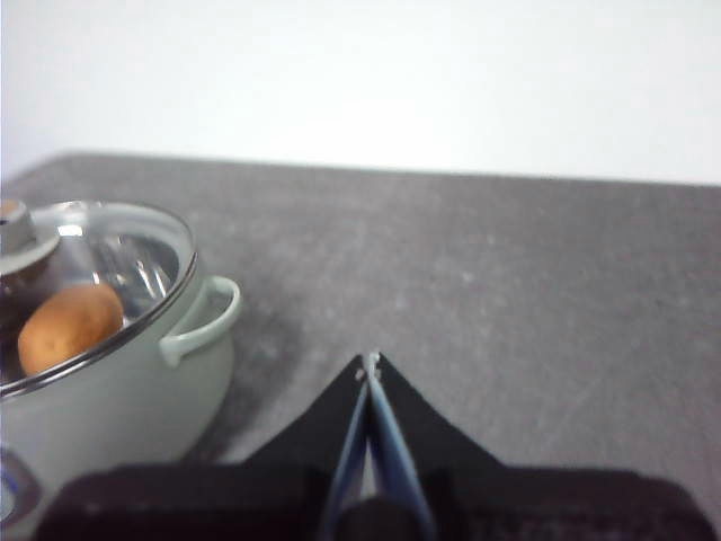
Prompt: is point (x=123, y=344) behind the orange-brown potato near (x=70, y=328) depth-wise
Response: nope

Prompt: Hey, which is nearer the camera, point (x=110, y=278) or point (x=97, y=55)?
Response: point (x=110, y=278)

Prompt: the depth at point (x=273, y=347)?
Response: roughly 490 millimeters

Prompt: Point (x=27, y=441) and point (x=198, y=391): which is further from the camera?
Response: point (x=198, y=391)

